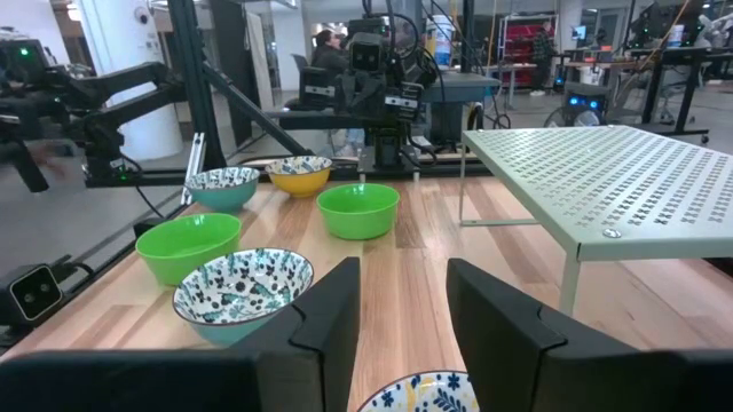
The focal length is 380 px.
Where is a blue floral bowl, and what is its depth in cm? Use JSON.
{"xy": [218, 196], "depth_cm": 58.9}
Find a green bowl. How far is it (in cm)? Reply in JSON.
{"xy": [355, 219], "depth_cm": 49.0}
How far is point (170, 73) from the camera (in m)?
0.892
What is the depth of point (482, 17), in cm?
392.3
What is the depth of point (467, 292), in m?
0.089
